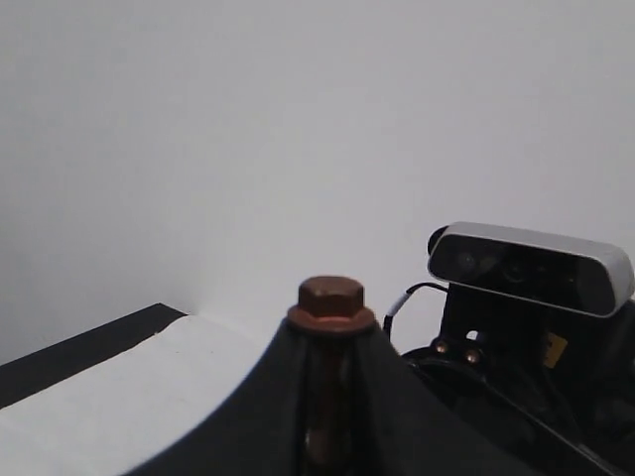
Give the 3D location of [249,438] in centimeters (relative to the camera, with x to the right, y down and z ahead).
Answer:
(-1.0, 3.1, 6.8)

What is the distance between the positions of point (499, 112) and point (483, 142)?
3.8cm

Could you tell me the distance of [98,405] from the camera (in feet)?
1.88

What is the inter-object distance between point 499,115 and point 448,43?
0.345ft

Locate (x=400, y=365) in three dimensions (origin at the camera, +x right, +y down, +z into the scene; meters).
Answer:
(0.015, 0.028, 0.091)

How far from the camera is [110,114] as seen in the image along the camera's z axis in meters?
0.81

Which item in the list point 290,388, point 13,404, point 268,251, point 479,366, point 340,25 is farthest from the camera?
point 268,251

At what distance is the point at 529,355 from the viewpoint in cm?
21.2

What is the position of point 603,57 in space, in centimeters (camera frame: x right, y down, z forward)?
(30.3, -17.0, 52.5)

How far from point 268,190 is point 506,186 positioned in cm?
32.7

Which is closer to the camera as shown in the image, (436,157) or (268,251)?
(436,157)

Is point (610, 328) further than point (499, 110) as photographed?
No

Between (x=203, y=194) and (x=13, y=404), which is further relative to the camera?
(x=203, y=194)

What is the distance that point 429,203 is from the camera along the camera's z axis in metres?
0.63

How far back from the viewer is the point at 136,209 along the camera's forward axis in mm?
824

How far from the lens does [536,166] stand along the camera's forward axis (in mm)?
571

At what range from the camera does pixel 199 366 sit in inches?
26.67

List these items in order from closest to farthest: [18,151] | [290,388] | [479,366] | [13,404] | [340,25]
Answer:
[290,388], [479,366], [13,404], [340,25], [18,151]

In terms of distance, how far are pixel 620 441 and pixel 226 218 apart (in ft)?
2.01

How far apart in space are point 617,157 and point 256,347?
0.54 metres

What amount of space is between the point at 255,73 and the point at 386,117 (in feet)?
0.67

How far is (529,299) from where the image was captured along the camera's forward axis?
19.8cm

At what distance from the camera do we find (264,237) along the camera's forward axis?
0.74m
